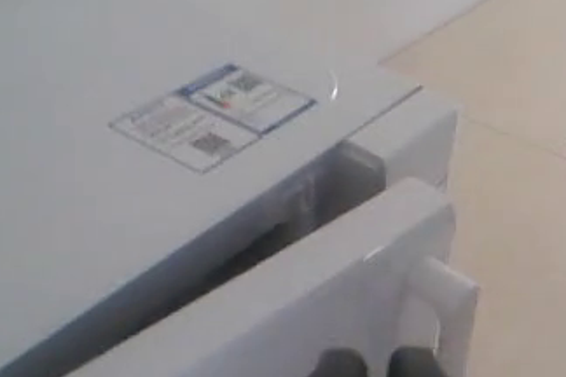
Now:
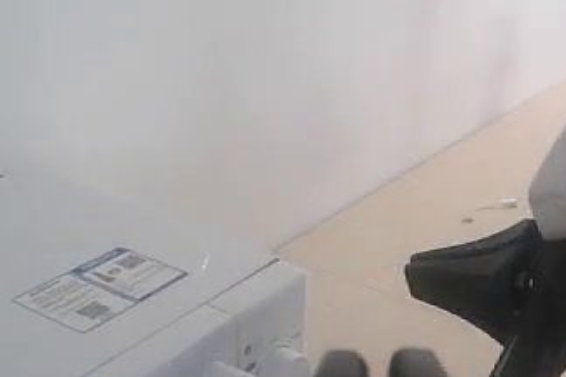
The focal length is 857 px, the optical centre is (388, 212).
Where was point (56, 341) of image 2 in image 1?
[170, 180]
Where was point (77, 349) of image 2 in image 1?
[197, 193]
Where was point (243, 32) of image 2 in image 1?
out of view
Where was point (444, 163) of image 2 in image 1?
out of view
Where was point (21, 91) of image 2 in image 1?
out of view
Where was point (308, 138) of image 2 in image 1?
out of view
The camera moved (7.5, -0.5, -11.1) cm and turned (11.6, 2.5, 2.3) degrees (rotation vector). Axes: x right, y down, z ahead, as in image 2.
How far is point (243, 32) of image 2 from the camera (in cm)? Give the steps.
Match in image 1: out of view, so can't triangulate
Depth by eye ≈ 94.2 cm
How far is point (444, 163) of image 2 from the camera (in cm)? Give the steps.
Match in image 1: out of view, so can't triangulate
Depth by eye ≈ 147.8 cm
